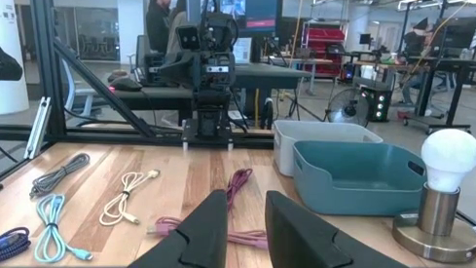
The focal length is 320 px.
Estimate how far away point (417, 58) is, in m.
3.836
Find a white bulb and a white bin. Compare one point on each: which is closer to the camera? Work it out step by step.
White bulb: pixel (451, 147), depth ≈ 37.1 cm
White bin: pixel (338, 133), depth ≈ 70.8 cm
Comparison: 37.1 < 70.8
Closer to the camera: white bulb
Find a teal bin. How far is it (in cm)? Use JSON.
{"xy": [357, 177], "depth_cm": 58.7}
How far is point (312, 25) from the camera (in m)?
4.571
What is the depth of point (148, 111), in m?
1.094
